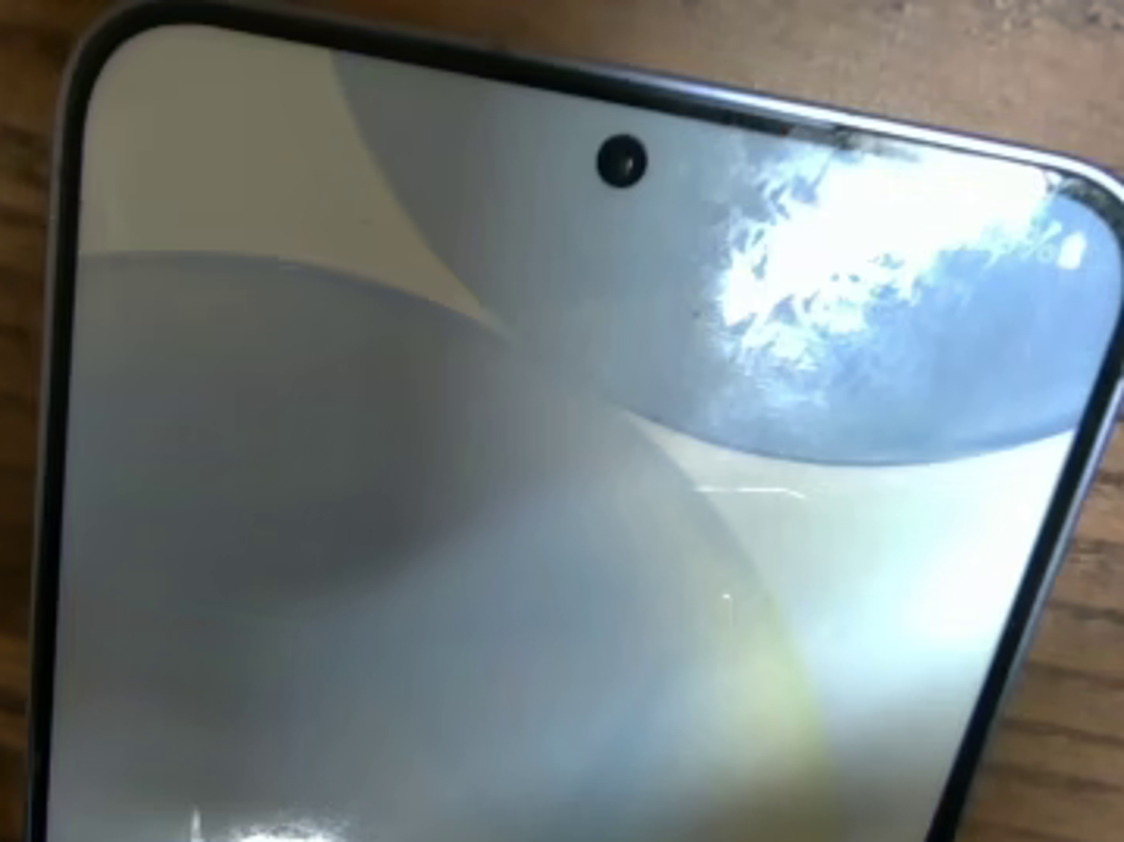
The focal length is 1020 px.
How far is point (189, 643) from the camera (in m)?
0.080
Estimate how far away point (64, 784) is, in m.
0.085
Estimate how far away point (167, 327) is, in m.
0.073
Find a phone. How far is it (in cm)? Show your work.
Position in the image: (587, 370)
Endpoints: (40, 561), (1038, 606)
Span in pixels = √((1038 - 40)² + (606 - 561)²) = 999 px
True span ≈ 7.8 cm
Distance = focal length · true span / span in pixels = 1020 · 7.8 / 999 = 8.0 cm
